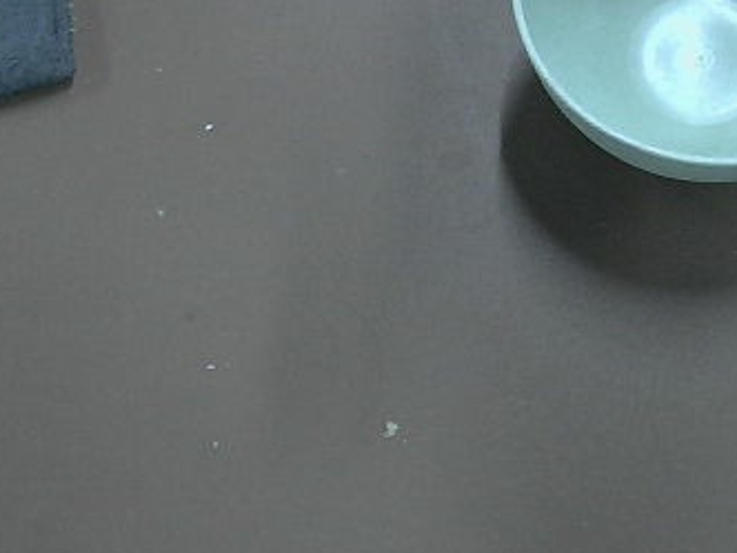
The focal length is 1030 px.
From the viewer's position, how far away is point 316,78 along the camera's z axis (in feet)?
1.310

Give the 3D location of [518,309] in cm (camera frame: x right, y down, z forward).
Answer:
(5.3, 1.2, 35.7)

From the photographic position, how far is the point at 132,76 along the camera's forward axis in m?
0.415

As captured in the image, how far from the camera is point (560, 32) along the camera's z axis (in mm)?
348

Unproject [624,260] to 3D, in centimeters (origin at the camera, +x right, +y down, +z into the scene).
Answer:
(9.0, -0.6, 35.5)

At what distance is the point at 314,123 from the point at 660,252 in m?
0.138

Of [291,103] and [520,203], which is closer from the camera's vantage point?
[520,203]

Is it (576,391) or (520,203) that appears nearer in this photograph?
(576,391)

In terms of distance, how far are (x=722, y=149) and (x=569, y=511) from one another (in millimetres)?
134

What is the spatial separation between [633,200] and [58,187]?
0.218m

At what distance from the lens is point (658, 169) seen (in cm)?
32.3

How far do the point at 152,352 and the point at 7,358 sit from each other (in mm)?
54

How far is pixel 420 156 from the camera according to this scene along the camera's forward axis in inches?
15.01

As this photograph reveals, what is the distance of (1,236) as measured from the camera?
1.328 ft

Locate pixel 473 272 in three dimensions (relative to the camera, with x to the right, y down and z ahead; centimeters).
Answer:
(3.8, -0.2, 36.4)

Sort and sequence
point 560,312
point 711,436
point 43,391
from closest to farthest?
point 711,436
point 560,312
point 43,391

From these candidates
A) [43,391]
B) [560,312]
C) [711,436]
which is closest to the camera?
[711,436]

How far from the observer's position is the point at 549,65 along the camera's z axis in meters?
0.334

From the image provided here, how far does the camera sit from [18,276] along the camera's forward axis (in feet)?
1.306

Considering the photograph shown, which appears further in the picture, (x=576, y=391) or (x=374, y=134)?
(x=374, y=134)

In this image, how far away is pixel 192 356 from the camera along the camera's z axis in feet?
1.232

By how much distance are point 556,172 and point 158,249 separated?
0.150 metres

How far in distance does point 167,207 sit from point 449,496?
0.498 feet
